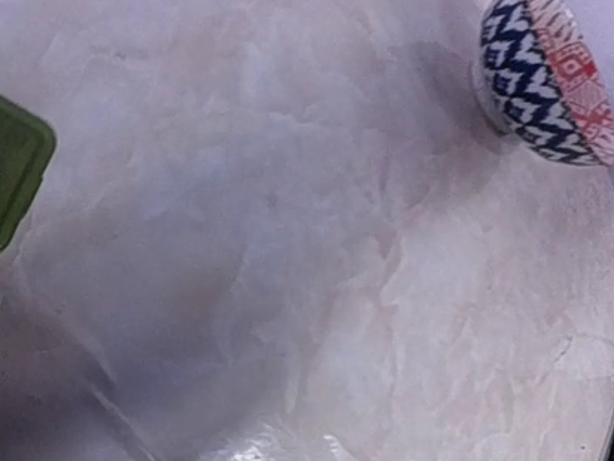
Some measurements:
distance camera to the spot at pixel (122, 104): 13.2 centimetres
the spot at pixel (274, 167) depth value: 16.2 centimetres
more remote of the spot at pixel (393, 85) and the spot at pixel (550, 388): the spot at pixel (550, 388)
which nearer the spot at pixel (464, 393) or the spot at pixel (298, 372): the spot at pixel (298, 372)
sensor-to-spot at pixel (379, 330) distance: 17.7 centimetres
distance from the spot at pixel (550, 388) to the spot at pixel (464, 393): 9.4 centimetres
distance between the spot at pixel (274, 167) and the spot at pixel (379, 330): 6.6 centimetres
